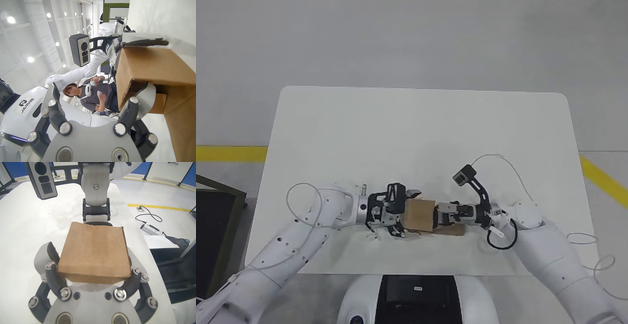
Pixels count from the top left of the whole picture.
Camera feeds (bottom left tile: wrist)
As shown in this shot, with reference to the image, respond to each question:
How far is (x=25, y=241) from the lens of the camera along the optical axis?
0.604ft

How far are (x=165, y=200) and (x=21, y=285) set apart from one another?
2.584 m

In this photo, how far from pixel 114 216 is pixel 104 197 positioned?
155mm

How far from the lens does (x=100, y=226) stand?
0.115 meters

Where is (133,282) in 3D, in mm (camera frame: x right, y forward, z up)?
(39, 70, -38)

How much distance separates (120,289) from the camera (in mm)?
61

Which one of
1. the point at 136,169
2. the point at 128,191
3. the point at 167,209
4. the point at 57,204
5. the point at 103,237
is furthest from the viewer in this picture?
the point at 136,169

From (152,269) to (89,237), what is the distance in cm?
16.9

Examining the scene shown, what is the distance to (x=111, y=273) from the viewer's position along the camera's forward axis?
3.12 inches

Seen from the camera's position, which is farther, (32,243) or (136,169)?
(136,169)

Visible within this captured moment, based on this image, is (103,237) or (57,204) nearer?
(103,237)

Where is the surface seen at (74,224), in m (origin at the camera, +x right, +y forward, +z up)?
(-0.030, 0.116, 0.032)

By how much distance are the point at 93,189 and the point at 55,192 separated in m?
0.076

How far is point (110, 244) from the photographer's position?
0.324 feet

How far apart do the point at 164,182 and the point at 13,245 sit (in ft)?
13.413

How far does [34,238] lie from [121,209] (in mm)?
315

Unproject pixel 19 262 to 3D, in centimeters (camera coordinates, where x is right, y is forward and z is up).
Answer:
(-16.7, 15.4, -4.0)

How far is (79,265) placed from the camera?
0.082 meters

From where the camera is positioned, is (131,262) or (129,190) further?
(129,190)

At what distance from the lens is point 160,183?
2.188 m

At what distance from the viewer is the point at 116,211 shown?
0.281 metres

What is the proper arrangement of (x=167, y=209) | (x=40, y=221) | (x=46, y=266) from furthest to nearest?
(x=167, y=209)
(x=40, y=221)
(x=46, y=266)

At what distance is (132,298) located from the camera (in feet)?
0.432
